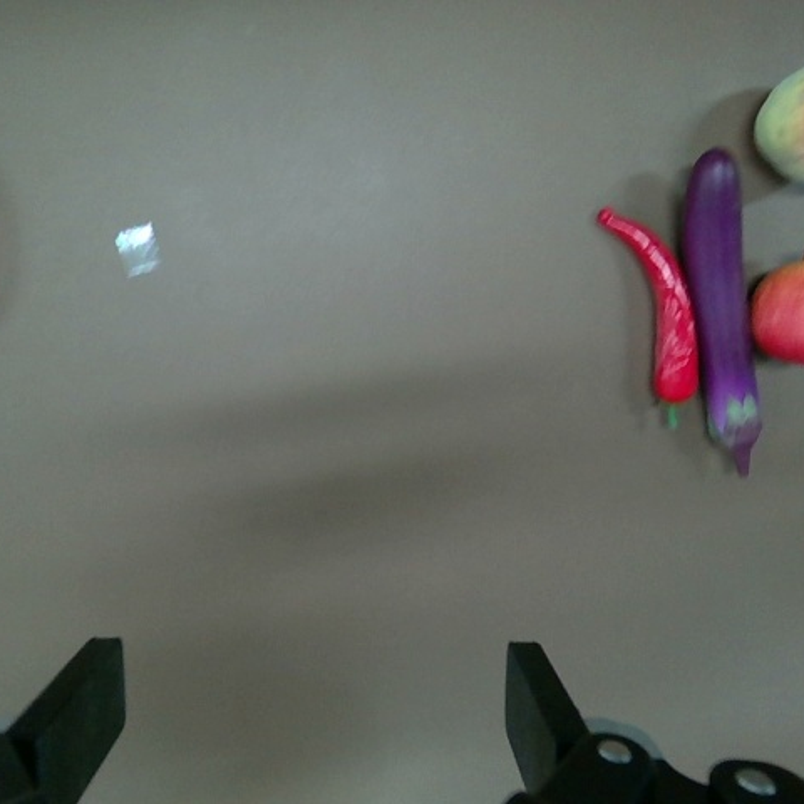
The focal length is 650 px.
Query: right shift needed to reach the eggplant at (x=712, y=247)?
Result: Yes
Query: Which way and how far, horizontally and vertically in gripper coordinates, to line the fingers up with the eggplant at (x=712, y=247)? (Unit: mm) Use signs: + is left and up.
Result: (-267, 153)
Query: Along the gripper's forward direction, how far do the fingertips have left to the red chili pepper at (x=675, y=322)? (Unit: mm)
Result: 339
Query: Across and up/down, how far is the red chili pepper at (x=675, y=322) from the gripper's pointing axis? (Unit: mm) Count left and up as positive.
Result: (-252, 99)
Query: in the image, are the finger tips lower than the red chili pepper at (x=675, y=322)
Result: Yes
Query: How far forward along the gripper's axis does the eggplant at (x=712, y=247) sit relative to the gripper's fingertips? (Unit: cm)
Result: 32.0
